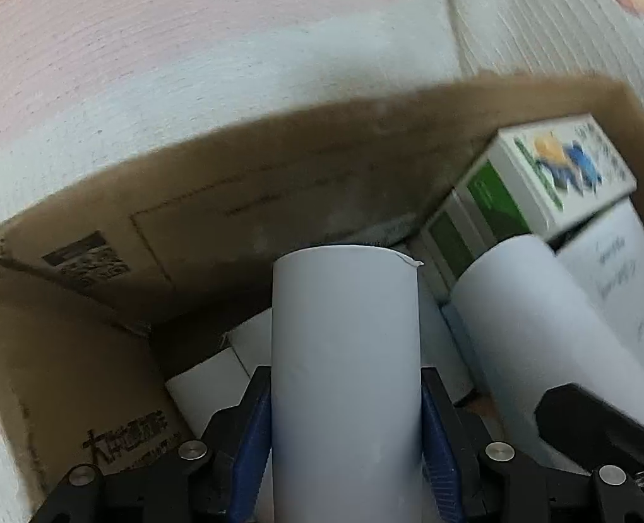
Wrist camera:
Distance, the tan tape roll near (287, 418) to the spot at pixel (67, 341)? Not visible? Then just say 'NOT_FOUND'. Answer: NOT_FOUND
